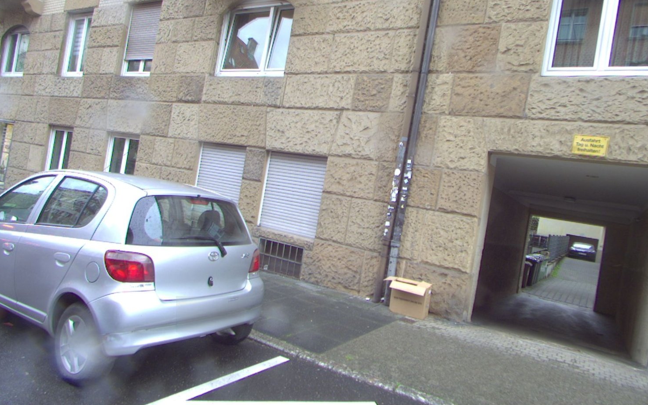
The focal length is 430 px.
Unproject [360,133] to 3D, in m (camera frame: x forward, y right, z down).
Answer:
(7.11, 0.61, -1.09)

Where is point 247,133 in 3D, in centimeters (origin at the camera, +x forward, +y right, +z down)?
(855, -148, -129)

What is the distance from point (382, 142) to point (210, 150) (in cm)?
410

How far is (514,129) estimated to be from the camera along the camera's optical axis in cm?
583

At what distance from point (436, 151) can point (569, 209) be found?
29.6 ft

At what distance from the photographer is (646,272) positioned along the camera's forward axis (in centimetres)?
685

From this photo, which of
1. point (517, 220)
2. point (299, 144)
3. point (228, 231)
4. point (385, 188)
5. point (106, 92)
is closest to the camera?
point (228, 231)

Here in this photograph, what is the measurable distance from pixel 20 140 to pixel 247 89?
9.15 m

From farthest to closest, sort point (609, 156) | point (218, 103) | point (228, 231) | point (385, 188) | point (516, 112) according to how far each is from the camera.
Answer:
point (218, 103), point (385, 188), point (516, 112), point (609, 156), point (228, 231)

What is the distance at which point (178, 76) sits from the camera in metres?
9.80

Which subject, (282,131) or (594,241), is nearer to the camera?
(282,131)

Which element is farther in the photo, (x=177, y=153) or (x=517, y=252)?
(x=517, y=252)

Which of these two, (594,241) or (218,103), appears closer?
(218,103)

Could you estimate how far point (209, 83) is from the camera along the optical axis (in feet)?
30.2

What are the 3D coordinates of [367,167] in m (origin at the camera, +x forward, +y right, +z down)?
(7.01, 0.71, -0.55)

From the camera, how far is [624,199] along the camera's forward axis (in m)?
8.78

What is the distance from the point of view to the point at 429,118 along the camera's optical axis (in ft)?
21.3

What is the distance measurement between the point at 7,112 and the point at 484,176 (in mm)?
14891

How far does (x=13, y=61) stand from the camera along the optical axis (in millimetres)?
14688

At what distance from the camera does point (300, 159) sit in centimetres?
789

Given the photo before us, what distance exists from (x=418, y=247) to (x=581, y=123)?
8.82 feet

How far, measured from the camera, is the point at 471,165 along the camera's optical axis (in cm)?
611

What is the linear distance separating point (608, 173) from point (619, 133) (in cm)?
112
